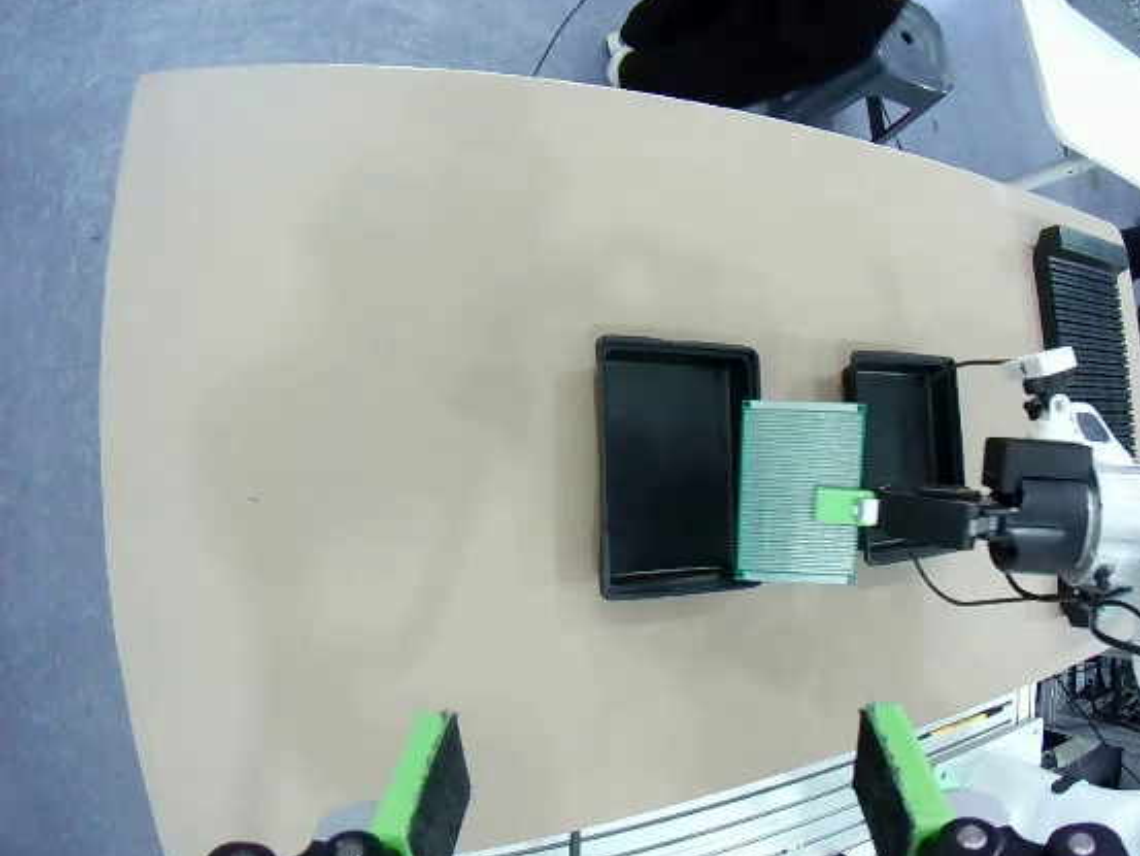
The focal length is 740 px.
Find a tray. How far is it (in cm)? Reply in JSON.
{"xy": [671, 399], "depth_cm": 57.9}
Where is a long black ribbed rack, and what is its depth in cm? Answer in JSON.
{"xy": [1079, 269], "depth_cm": 80.0}
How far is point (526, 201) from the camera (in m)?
0.53
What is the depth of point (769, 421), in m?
0.49
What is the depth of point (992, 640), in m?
0.75
